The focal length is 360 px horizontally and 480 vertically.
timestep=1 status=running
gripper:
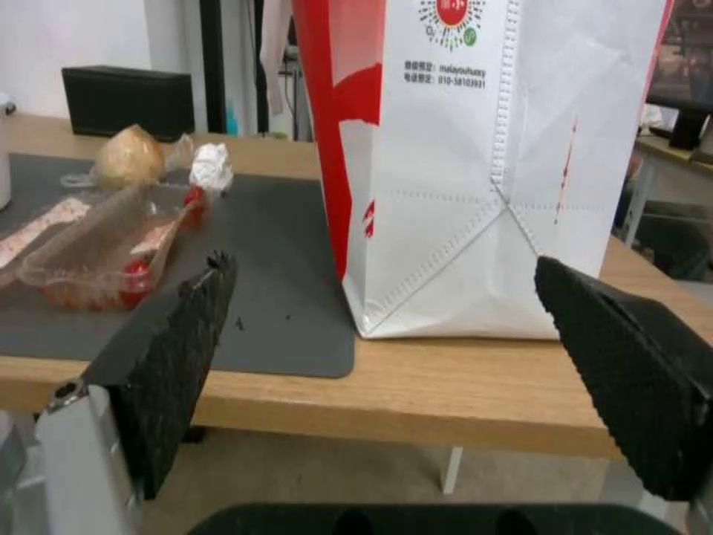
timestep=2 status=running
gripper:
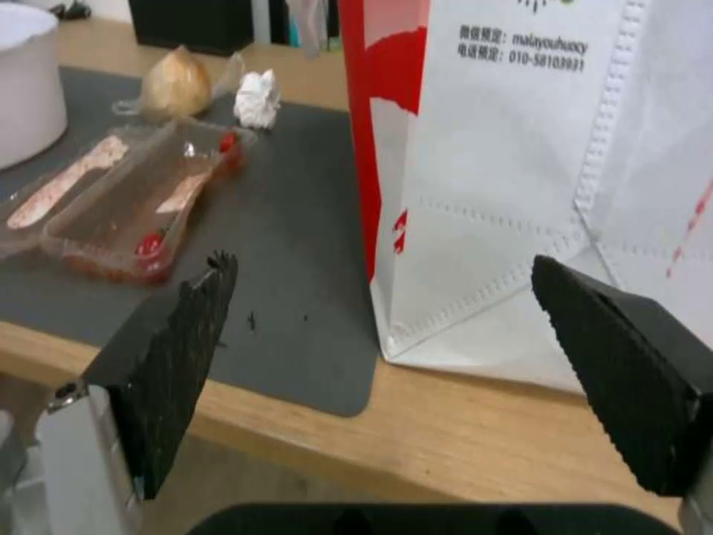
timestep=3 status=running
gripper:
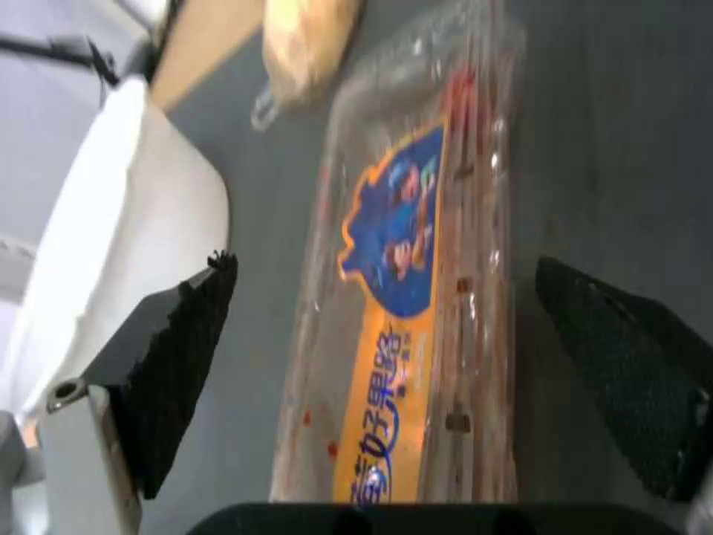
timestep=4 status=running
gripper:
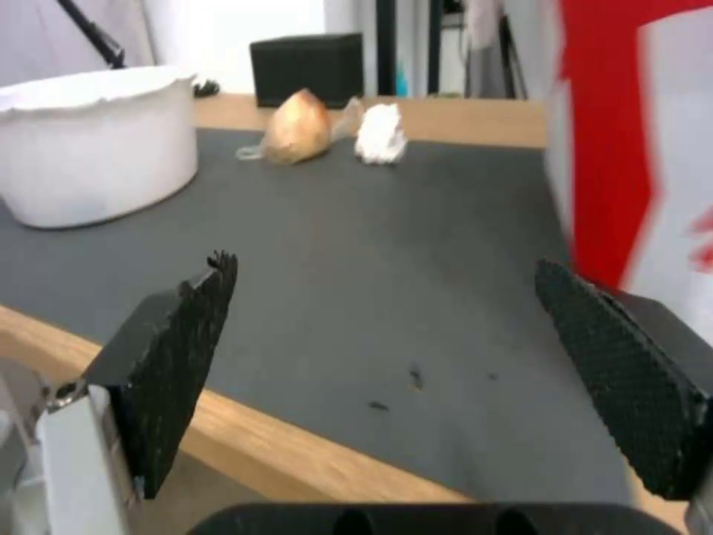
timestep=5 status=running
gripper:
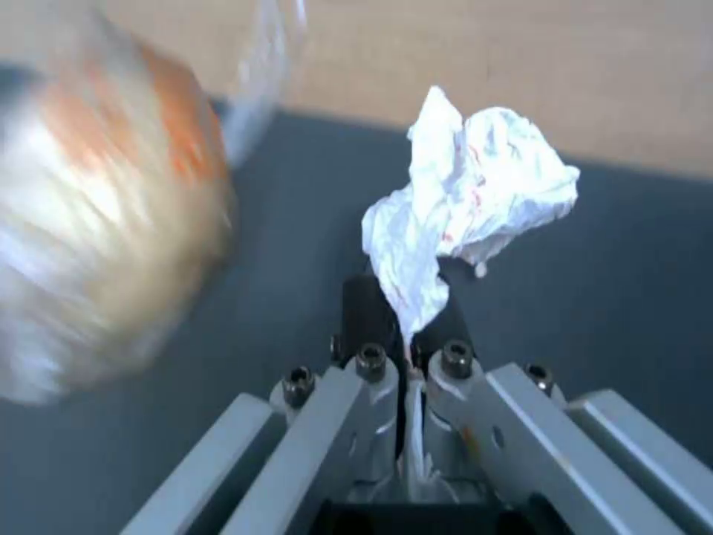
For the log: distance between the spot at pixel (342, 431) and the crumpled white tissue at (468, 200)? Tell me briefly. It's about 7.1 cm.
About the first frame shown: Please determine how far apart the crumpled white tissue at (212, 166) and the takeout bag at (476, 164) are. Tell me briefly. Close to 40.6 cm.
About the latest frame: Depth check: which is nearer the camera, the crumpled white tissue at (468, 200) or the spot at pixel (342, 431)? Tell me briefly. The spot at pixel (342, 431) is nearer the lens.
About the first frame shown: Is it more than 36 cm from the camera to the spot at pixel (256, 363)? No.
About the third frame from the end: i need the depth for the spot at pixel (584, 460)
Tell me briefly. I'd estimate 12.1 cm.
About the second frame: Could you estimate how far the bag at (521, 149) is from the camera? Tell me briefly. I'd estimate 18.6 cm.
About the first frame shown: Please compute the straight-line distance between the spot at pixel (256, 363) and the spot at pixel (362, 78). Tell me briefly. Somewhere around 18.0 cm.
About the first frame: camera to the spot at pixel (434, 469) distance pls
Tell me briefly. Depth: 118.2 cm.
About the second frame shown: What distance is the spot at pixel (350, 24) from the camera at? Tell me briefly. It's roughly 22.4 cm from the lens.
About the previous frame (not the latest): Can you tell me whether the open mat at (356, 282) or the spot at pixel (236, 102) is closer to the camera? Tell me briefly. The open mat at (356, 282), by the look of it.
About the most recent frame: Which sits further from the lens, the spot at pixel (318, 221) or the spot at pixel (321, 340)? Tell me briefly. I think the spot at pixel (318, 221).
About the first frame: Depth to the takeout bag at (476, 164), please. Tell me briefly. It's 26.9 cm away.
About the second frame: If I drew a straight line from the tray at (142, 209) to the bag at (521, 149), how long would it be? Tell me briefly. Looks like 34.5 cm.
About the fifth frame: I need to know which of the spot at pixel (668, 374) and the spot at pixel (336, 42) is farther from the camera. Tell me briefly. It's the spot at pixel (336, 42).
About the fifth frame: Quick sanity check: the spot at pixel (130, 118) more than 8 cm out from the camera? Yes.
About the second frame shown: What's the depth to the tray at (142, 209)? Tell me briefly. That's 35.9 cm.
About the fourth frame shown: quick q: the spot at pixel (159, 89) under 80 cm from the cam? Yes.
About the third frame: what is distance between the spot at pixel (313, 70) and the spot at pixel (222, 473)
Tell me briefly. 21.7 cm or so.
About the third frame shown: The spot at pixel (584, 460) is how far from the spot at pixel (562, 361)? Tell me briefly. Around 2.6 cm.
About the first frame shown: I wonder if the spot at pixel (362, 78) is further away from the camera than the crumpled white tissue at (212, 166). No.
